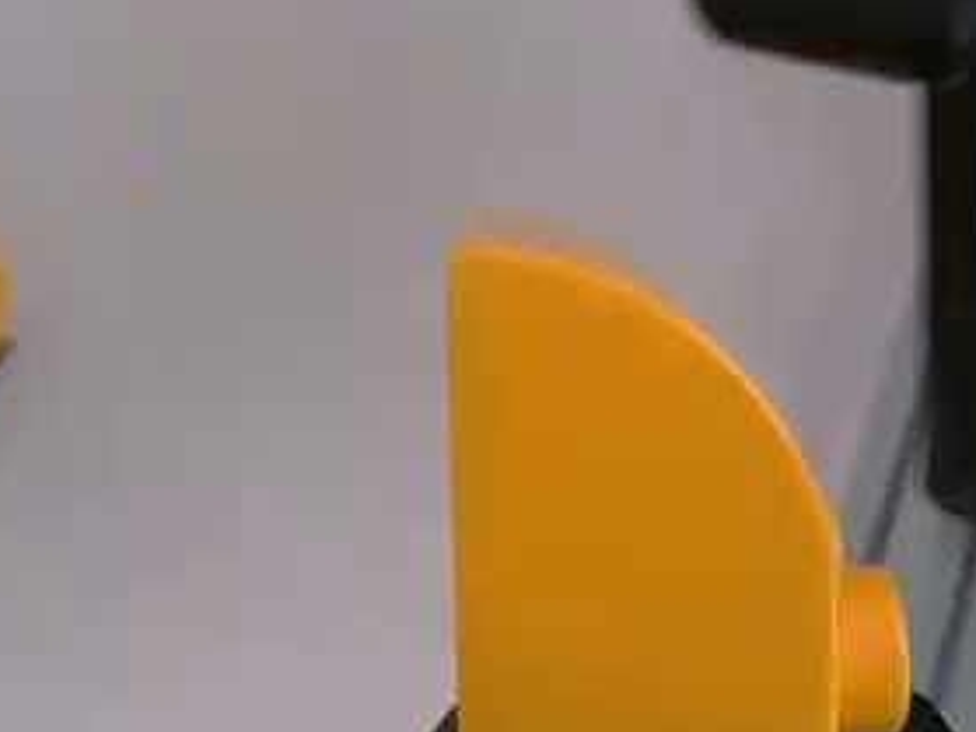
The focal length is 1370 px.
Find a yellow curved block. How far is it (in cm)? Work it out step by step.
Pixel: (676, 649)
Endpoints: (458, 675), (906, 664)
Size in pixels = sqrt((906 - 458)^2 + (675 - 664)^2) = 448 px
Real size ≈ 2.4 cm
Depth = focal length * real size / size in pixels = 1370 * 2.4 / 448 = 7.3 cm
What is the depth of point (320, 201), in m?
0.335
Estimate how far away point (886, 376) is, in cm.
45.7
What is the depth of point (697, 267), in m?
0.418
